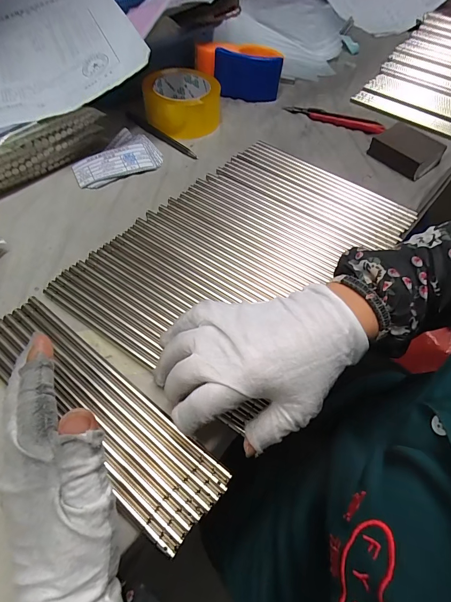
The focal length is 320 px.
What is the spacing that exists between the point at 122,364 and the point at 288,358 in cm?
14.4

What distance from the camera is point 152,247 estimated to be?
33.7cm

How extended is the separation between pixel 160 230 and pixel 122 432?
0.206m

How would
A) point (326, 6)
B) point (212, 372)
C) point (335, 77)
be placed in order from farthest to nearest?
point (326, 6)
point (335, 77)
point (212, 372)

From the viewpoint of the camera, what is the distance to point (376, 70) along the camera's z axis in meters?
0.602

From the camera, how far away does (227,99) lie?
51.8cm

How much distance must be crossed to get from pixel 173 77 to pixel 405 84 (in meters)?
0.406

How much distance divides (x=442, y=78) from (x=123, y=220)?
616 millimetres

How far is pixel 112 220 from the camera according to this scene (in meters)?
0.358

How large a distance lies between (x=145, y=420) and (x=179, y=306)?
10.3cm

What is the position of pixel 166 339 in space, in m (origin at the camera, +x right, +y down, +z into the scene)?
(-0.047, 0.031, 0.259)

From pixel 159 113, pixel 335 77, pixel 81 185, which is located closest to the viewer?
pixel 81 185

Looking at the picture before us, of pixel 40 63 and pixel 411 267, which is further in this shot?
pixel 40 63

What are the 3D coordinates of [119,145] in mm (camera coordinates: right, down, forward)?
(-139, -205, 427)

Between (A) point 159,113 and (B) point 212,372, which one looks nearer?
(B) point 212,372

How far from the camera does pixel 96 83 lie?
1.187 ft

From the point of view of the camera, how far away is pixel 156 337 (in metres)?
0.281

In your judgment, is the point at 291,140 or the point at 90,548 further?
the point at 291,140

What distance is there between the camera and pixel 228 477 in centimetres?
22.6

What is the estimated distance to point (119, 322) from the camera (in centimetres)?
28.7

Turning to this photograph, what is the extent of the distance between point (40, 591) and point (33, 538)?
2.2 centimetres

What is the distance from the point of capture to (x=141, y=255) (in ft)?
1.083

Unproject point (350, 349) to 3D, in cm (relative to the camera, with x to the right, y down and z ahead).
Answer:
(8.3, 3.2, 21.5)
